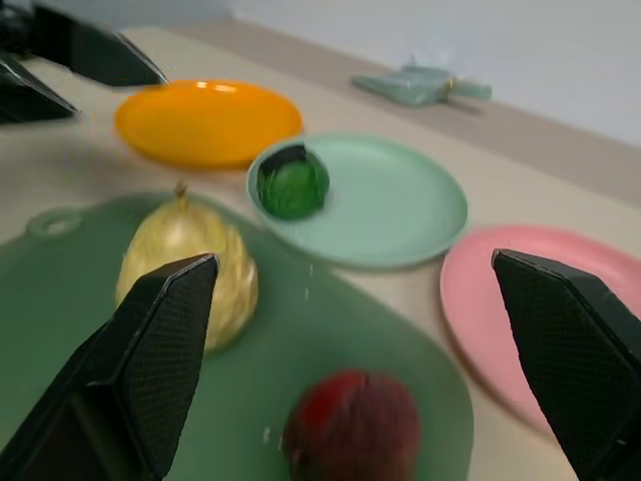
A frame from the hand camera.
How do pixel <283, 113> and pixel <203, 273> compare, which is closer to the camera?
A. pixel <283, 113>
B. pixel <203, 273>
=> B
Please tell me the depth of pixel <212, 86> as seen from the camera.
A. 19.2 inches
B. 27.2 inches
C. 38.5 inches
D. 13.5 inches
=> A
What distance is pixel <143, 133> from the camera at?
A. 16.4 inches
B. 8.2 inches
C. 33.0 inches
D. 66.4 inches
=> A
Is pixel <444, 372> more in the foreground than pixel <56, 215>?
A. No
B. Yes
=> B
